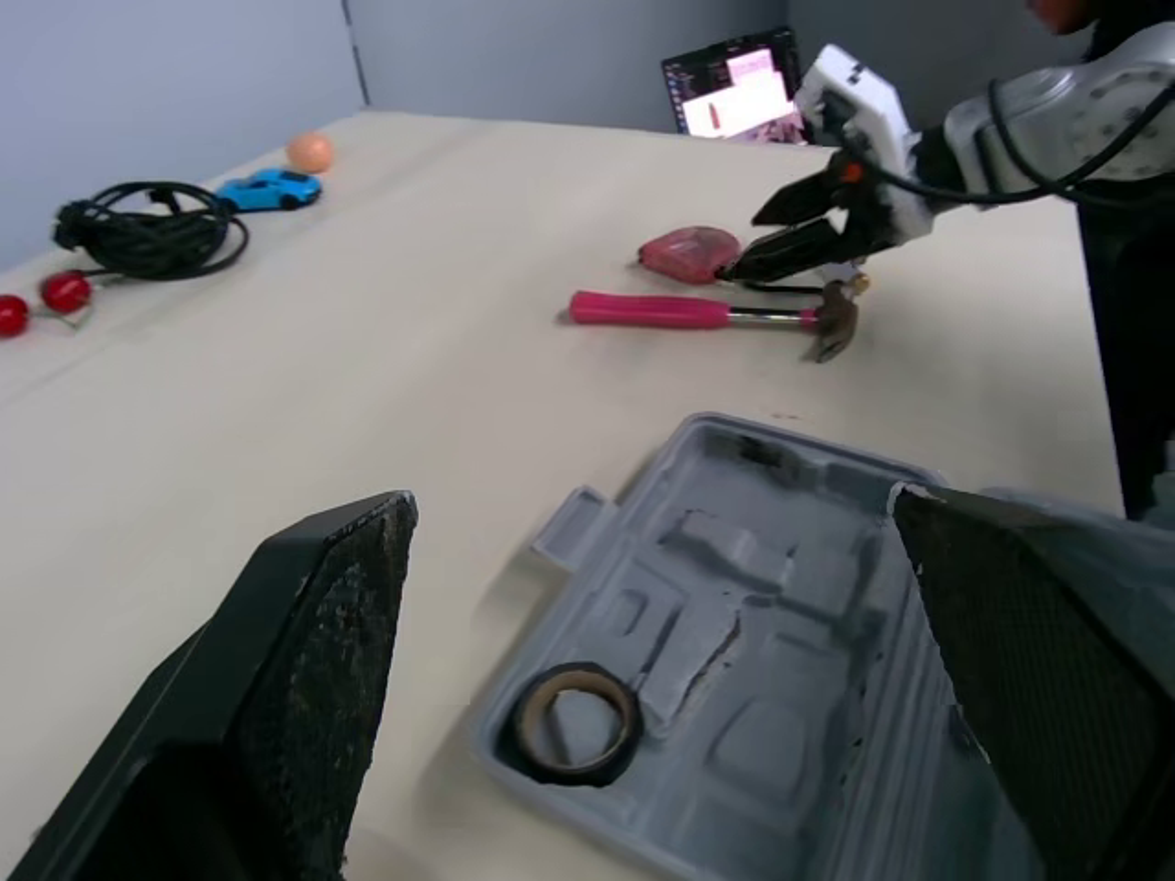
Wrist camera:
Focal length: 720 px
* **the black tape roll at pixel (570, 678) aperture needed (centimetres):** 4.3
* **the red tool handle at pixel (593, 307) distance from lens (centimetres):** 45.2
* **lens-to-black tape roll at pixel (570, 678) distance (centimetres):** 24.5
